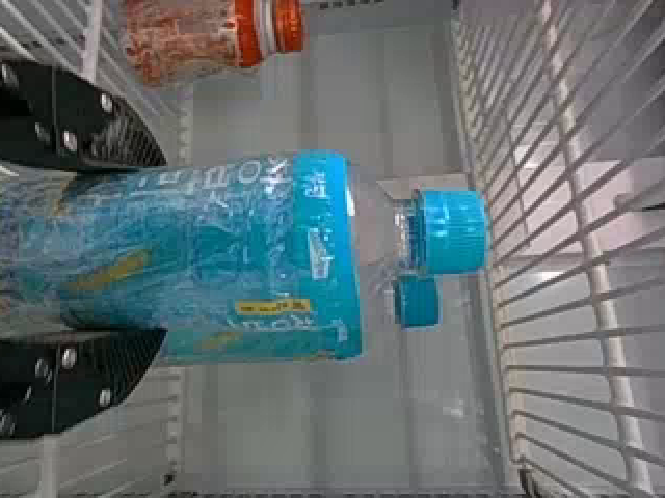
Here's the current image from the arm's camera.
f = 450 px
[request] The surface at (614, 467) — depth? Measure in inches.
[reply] 14.5 inches
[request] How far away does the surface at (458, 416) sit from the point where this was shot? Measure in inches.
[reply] 15.6 inches
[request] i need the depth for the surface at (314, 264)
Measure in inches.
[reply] 5.3 inches
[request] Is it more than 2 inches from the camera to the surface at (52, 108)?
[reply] Yes
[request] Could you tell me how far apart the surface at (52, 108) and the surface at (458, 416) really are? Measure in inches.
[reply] 14.9 inches
